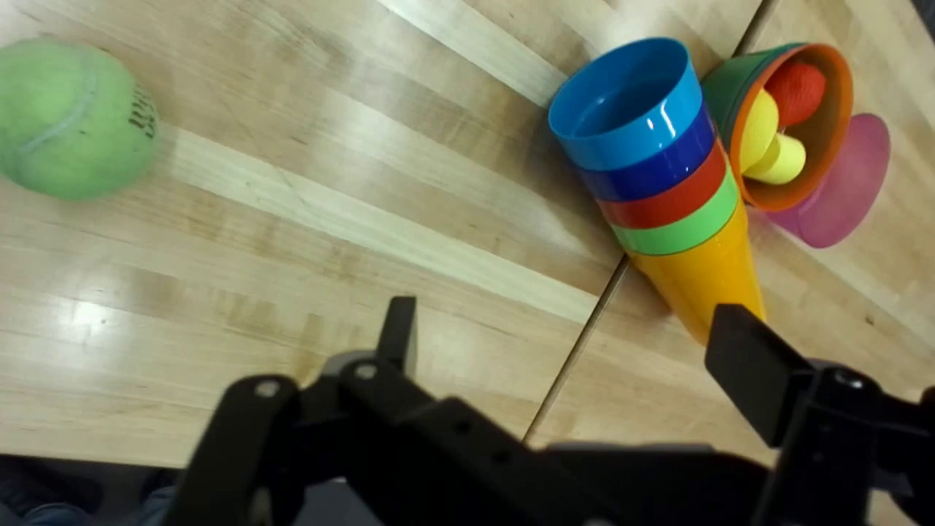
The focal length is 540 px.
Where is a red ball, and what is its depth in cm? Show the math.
Pixel: (796, 93)
Endpoints: (773, 99), (826, 79)
Span in the image = sqrt((826 - 773)^2 + (99 - 79)^2) = 57 px
Real span: about 4.0 cm
Depth = focal length * real span / span in the image = 540 * 4.0 / 57 = 37.9 cm
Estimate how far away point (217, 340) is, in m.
0.320
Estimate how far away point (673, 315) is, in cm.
49.4
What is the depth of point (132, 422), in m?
0.315
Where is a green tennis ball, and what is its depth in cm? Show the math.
Pixel: (74, 120)
Endpoints: (80, 43), (80, 199)
Span in the image = 199 - 43 = 156 px
Real span: about 6.1 cm
Depth = focal length * real span / span in the image = 540 * 6.1 / 156 = 21.1 cm
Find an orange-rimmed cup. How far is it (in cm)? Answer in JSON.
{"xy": [840, 96], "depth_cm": 39.9}
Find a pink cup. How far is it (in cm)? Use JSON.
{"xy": [840, 183], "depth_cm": 49.5}
